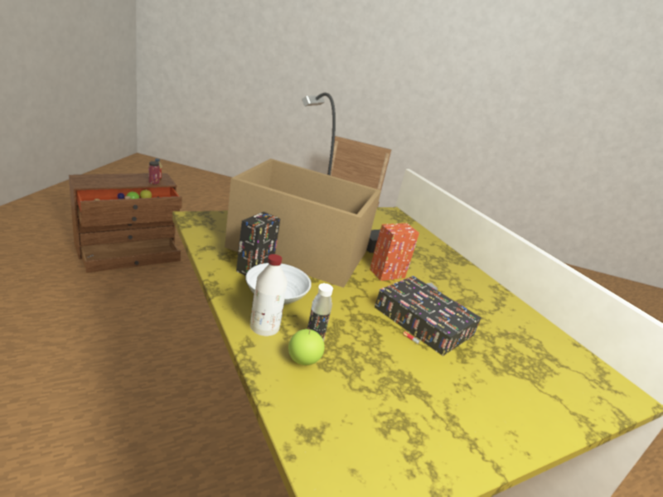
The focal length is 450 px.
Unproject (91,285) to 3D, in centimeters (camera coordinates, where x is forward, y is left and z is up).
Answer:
(256.3, 136.9, -21.0)

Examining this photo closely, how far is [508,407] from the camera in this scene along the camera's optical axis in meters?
0.972

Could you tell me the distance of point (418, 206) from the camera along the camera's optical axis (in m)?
1.816

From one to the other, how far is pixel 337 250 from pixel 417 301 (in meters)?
0.252

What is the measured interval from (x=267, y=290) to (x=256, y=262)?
0.247 metres

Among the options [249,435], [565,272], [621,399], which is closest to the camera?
[621,399]

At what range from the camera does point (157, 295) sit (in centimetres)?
259.9

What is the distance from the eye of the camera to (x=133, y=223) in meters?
2.698

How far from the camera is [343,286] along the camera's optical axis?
4.168ft

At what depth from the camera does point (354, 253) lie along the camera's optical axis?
1.264 meters

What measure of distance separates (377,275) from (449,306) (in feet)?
0.844

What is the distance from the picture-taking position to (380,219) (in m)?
1.770

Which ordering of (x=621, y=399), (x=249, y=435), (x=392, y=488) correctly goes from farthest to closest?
(x=249, y=435) → (x=621, y=399) → (x=392, y=488)

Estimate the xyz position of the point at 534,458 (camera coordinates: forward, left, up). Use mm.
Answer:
(861, -390, -403)

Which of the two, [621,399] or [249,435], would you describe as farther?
[249,435]

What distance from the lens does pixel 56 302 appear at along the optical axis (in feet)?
7.806

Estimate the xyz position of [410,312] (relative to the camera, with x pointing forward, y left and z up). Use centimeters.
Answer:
(112.6, -19.8, -16.1)

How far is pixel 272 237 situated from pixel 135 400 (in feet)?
3.925

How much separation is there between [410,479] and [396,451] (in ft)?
0.179

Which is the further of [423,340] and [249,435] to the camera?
[249,435]

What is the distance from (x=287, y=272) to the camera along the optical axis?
122.2 cm

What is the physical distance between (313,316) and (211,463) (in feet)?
3.580
